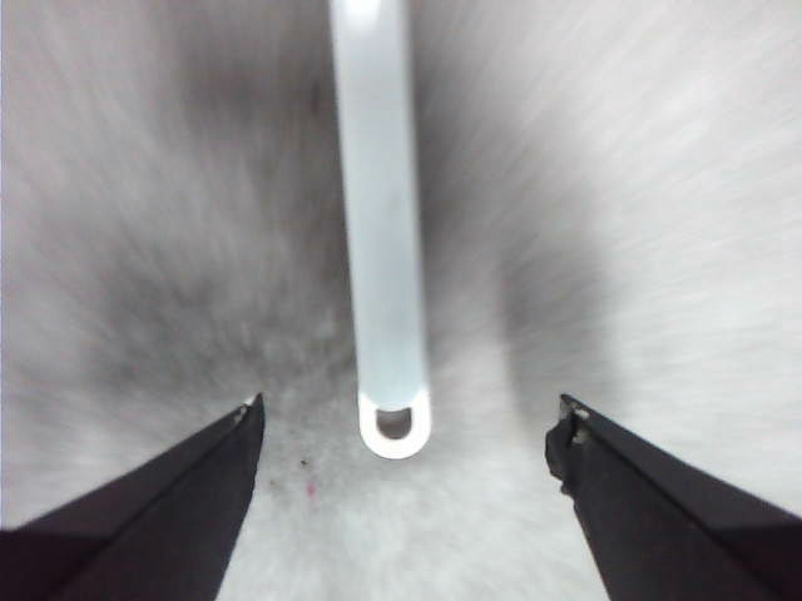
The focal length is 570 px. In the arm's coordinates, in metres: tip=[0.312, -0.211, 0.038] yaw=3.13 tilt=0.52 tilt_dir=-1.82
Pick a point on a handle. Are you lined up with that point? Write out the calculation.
Handle: pixel (376, 224)
Spot straight below the gripper: (396, 410)
Error right in the picture ≈ -0.006 m
Error up in the picture ≈ 0.053 m
Picture right, in the arm's axes = (cos(yaw), sin(yaw)) = (cos(3.13), sin(3.13)) = (-1.000, 0.012)
Picture up, in the arm's axes = (-sin(yaw), cos(yaw)) = (-0.012, -1.000)
Move = error right × picture right + error up × picture up = -0.006 × (-1.000, 0.012) + 0.053 × (-0.012, -1.000) = (0.005, -0.053) m
Goal = tip + move = (0.312, -0.211) + (0.005, -0.053) = (0.317, -0.264) m
Length of the move = √(0.005² + (-0.053)²) = 0.053 m
Lined up (within 0.02 m)? 0.053 ≥ 0.02, so no
